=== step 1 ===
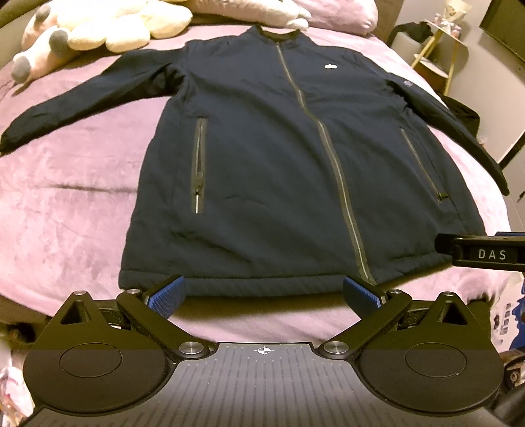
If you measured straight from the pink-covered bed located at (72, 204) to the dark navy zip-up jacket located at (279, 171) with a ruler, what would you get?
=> About 29.6 centimeters.
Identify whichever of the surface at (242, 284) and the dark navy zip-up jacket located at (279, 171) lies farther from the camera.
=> That would be the dark navy zip-up jacket located at (279, 171).
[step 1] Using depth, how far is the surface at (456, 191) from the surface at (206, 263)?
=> ~40.3 centimeters
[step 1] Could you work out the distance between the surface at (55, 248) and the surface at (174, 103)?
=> I'd say 27.9 centimeters.
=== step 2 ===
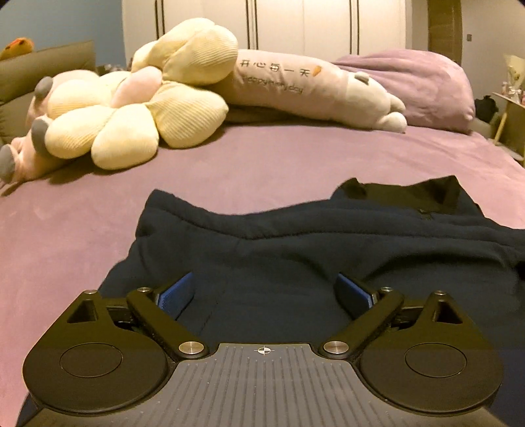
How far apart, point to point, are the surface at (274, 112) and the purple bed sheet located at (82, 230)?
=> Roughly 47.4 centimeters.
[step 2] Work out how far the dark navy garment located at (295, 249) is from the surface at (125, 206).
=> Around 26.2 centimeters.
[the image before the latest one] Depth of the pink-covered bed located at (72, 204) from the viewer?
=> Around 27.4 centimeters.
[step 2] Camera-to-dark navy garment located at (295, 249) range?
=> 14.9 centimeters from the camera.
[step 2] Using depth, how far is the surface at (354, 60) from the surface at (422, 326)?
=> The distance is about 80.2 centimeters.
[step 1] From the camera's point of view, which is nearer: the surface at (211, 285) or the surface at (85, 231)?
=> The surface at (211, 285) is closest.
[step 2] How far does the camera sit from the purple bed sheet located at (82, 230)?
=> It's about 26.3 centimeters away.
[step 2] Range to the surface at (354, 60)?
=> Its depth is about 61.5 centimeters.
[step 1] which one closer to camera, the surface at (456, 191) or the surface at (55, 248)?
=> It looks like the surface at (55, 248) is nearer.
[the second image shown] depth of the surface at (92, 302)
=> Estimated at 7.7 centimeters.
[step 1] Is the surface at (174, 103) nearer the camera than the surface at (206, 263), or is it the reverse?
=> That would be the surface at (206, 263).
